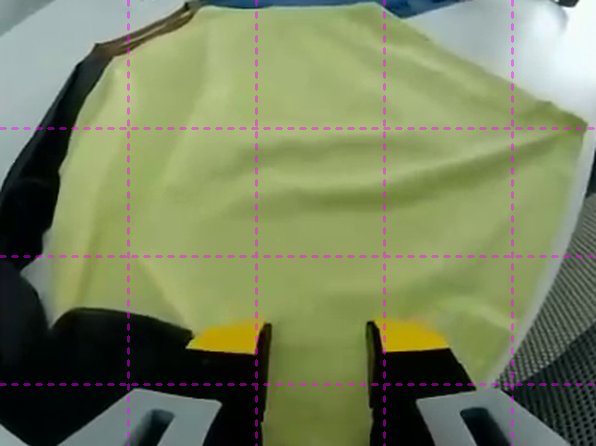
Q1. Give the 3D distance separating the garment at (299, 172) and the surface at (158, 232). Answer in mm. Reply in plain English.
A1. roughly 81 millimeters

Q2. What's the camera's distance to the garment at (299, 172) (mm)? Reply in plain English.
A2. Maybe 166 millimeters.

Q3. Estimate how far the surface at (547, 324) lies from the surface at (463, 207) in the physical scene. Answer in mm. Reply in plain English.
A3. About 81 millimeters.

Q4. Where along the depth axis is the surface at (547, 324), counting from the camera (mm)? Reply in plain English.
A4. Close to 116 millimeters.

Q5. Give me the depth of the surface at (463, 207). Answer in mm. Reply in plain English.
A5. It's about 152 millimeters away.

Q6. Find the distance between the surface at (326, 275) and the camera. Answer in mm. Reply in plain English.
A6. The surface at (326, 275) sits about 138 millimeters away.

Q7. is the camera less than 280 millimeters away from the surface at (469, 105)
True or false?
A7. true

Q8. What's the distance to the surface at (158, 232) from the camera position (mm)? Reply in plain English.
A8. 149 millimeters, roughly.

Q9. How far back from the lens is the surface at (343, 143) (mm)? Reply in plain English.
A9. Approximately 176 millimeters.

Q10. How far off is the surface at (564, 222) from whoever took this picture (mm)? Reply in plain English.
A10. I'd say 143 millimeters.

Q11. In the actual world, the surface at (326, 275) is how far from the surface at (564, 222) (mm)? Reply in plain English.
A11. It comes to 153 millimeters.

